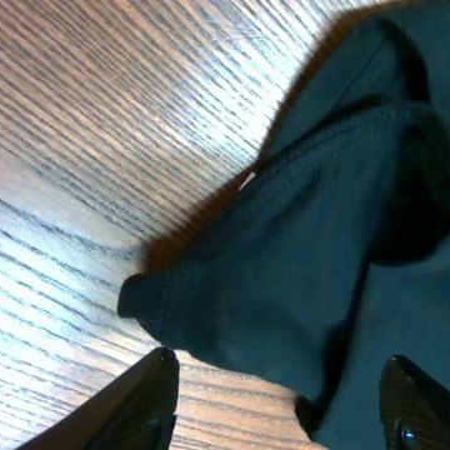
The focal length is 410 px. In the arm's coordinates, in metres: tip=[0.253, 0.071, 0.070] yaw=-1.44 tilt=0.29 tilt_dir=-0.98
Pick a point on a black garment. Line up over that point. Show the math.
Black garment: at (446, 233)
Spot straight below the gripper: (235, 259)
Error right in the image ~ 0.085 m
Error up in the image ~ 0.006 m
Image right, in the arm's axes = (cos(yaw), sin(yaw)) = (cos(-1.44), sin(-1.44)) = (0.130, -0.991)
Image up, in the arm's axes = (-sin(yaw), cos(yaw)) = (0.991, 0.130)
Move = error right * image right + error up * image up = 0.085 * (0.130, -0.991) + 0.006 * (0.991, 0.130) = (0.017, -0.083) m
New position = tip + move = (0.253, 0.071) + (0.017, -0.083) = (0.270, -0.012) m
Length of the move = sqrt(0.017**2 + (-0.083)**2) = 0.085 m
Lined up before moving (within 0.02 m)? 0.085 >= 0.02, so no
